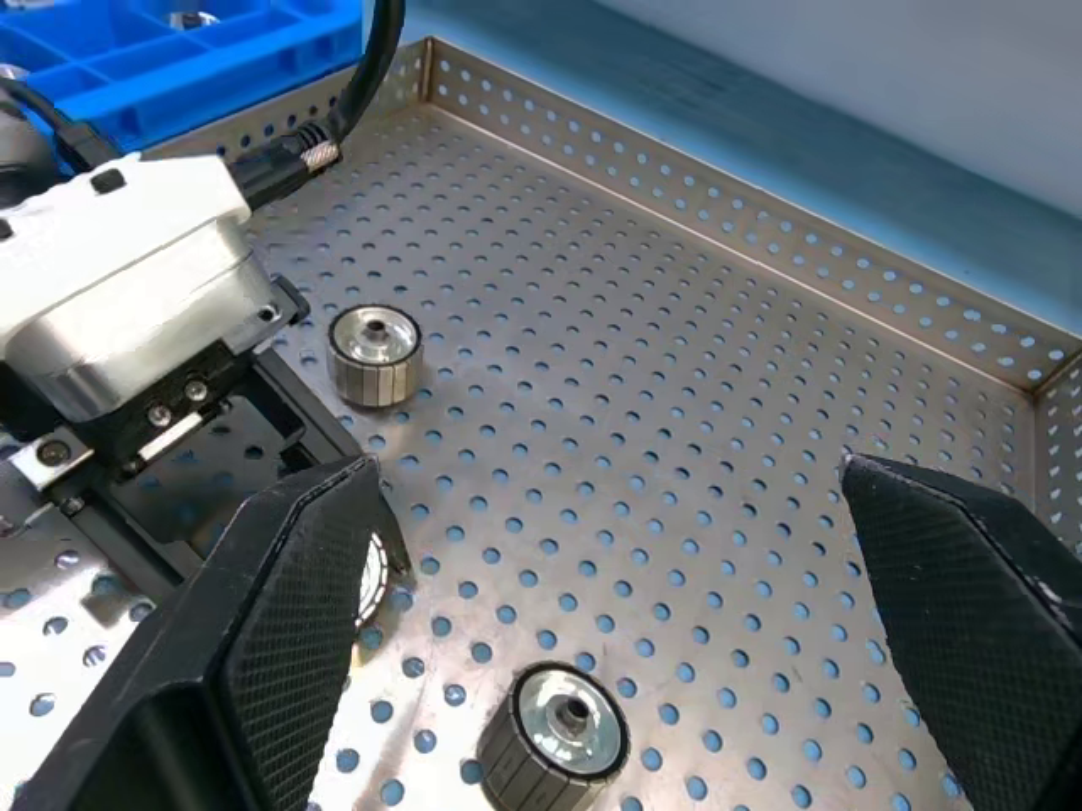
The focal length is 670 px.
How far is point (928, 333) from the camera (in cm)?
36.9
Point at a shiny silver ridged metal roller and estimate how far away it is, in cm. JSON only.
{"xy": [553, 747], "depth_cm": 17.4}
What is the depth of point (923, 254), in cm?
42.5
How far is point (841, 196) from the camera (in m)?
0.45
